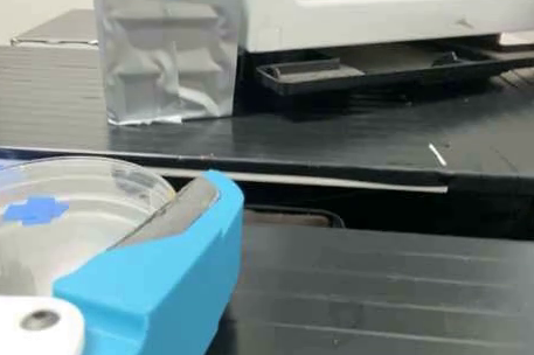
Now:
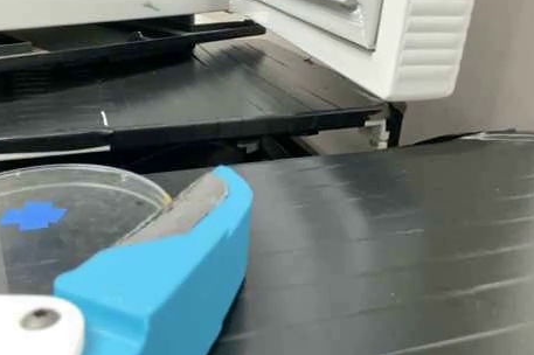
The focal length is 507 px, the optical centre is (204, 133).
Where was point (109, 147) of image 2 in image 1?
[446, 189]
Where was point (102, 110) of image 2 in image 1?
[429, 143]
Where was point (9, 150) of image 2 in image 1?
[341, 176]
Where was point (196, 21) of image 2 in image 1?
[503, 41]
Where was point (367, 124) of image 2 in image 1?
out of view
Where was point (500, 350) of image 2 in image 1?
out of view
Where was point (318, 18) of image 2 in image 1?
out of view
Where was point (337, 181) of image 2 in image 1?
out of view
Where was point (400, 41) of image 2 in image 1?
out of view
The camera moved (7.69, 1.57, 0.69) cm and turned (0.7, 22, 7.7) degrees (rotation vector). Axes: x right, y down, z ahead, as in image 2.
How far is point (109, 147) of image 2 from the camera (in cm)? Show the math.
Match in image 1: (446, 189)
Lens distortion: small
Corrected for the turn = (446, 189) rotated by (-0.7, -22, -7.7) degrees = (241, 172)
Shift in x = 241 − 109 = 132 px
Pixels from centre = 241 − 204 = 37 px
Depth = (focal length × move right − pixels from centre × move ahead) ÷ shift = (507 × 7.69 − 37 × 0.69) ÷ 132 = (3898.83 − 25.53) ÷ 132 = 3873.3 ÷ 132 = 29.3 cm
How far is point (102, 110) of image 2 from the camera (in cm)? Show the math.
Match in image 1: (429, 143)
Lens distortion: small
Corrected for the turn = (429, 143) rotated by (-0.7, -22, -7.7) degrees = (221, 133)
Shift in x = 221 − 102 = 119 px
Pixels from centre = 221 − 204 = 17 px
Depth = (focal length × move right − pixels from centre × move ahead) ÷ shift = (507 × 7.69 − 17 × 0.69) ÷ 119 = (3898.83 − 11.73) ÷ 119 = 3887.1 ÷ 119 = 32.7 cm
